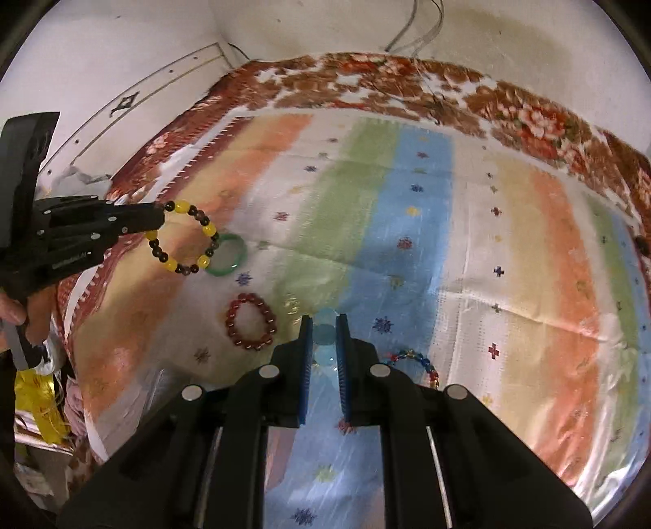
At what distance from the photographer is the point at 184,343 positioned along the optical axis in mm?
282

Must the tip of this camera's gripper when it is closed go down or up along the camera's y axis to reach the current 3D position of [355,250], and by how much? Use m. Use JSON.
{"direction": "up", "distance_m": 0.054}

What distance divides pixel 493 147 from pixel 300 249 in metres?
0.514

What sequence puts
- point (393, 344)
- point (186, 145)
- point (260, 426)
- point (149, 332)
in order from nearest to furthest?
point (260, 426)
point (393, 344)
point (149, 332)
point (186, 145)

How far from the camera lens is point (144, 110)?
0.643 meters

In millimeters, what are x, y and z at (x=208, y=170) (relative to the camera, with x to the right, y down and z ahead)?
(-267, -212, 498)

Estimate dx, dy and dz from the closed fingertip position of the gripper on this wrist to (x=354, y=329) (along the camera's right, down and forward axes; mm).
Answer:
(32, 39, 148)

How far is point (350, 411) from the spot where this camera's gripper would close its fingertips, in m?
0.063

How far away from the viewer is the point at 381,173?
1.365ft

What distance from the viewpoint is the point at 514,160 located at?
1.381ft

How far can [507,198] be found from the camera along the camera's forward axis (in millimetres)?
358

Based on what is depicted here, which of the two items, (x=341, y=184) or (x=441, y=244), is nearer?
(x=441, y=244)

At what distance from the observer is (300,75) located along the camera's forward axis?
72.3 cm

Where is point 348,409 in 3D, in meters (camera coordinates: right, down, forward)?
(0.007, 0.045, 0.068)

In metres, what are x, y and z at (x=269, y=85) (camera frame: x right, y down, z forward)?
(-0.206, -0.649, 0.727)

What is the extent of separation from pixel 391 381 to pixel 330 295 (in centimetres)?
23.2

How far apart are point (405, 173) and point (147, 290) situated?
1.586ft

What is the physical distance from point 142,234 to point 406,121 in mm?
653

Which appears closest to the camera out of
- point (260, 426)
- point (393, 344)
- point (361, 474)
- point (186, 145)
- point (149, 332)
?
point (260, 426)

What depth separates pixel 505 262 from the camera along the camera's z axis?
0.294 meters

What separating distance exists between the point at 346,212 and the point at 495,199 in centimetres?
27.3

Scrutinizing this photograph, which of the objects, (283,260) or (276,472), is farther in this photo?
(283,260)

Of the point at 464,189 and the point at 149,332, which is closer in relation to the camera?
the point at 149,332

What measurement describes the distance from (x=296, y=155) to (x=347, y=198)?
0.170 meters

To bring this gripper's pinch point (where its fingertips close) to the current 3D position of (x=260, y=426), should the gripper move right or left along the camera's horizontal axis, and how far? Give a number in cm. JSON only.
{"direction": "left", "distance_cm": 1.9}

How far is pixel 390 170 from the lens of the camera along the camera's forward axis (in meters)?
0.418

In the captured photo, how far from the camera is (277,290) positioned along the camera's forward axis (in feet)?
1.037
